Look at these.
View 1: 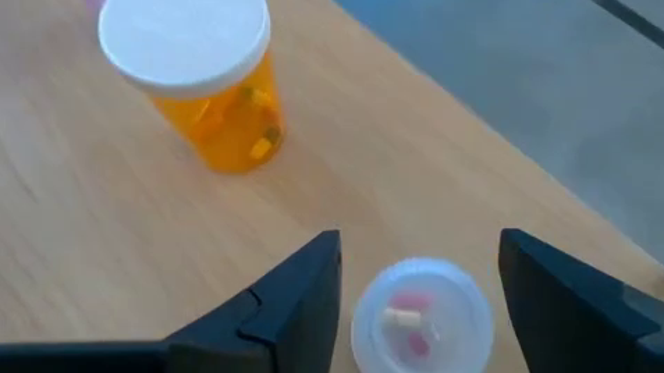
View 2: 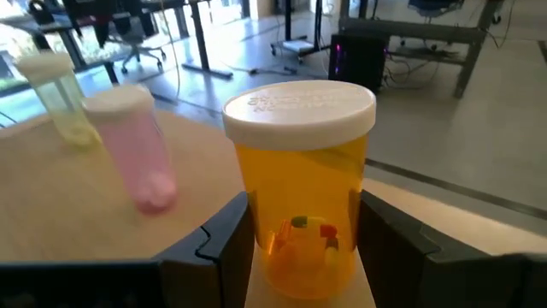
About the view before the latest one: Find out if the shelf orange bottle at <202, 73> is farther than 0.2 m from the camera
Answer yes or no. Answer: No.
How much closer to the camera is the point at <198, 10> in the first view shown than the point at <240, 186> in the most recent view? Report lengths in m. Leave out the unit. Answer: 0.034
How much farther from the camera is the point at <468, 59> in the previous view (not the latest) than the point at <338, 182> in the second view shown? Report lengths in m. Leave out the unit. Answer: 0.923
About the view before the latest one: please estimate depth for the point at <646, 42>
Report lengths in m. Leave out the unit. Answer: 1.024
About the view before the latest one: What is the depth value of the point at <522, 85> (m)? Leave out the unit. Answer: 0.974
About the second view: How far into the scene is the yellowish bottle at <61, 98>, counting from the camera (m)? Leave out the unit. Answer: 0.174
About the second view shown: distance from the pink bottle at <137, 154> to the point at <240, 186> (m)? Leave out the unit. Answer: 0.059
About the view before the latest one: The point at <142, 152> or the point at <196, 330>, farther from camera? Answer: point at <142, 152>
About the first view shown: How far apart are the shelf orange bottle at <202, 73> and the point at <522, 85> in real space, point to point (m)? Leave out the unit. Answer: 0.991
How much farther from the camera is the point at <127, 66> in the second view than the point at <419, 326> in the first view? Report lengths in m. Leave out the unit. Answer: 3.077
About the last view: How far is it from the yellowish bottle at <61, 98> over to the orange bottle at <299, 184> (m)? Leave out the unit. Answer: 0.177
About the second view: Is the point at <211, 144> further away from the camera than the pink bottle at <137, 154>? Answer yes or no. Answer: Yes.
